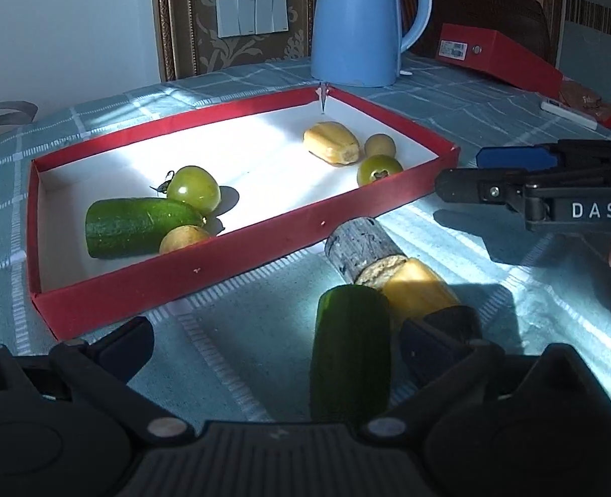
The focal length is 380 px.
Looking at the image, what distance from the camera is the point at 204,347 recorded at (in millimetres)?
168

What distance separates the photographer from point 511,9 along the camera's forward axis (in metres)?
1.377

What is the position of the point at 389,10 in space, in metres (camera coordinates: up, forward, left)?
(0.377, 0.503, -0.141)

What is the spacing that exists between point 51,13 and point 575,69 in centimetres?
338.9

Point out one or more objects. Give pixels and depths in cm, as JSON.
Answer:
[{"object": "yellow fruit", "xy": [417, 290], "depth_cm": 17.2}, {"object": "grey cylinder", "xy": [357, 247], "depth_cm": 18.7}]

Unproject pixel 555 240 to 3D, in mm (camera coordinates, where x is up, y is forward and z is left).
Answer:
(4, 244, -195)

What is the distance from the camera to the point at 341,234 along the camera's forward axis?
0.196 m

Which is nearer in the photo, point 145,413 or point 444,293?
point 145,413

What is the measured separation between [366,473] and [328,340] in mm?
89

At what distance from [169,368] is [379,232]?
12.4cm

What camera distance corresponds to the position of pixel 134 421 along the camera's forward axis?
6.0cm

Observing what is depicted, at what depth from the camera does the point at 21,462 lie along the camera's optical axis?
1.59 inches

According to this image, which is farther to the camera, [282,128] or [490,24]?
[490,24]

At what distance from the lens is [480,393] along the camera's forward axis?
7.7 centimetres

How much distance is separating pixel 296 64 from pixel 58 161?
1.728ft

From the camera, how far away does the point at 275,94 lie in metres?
0.370

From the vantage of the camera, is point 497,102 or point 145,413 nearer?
point 145,413

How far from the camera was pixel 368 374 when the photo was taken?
0.128 metres
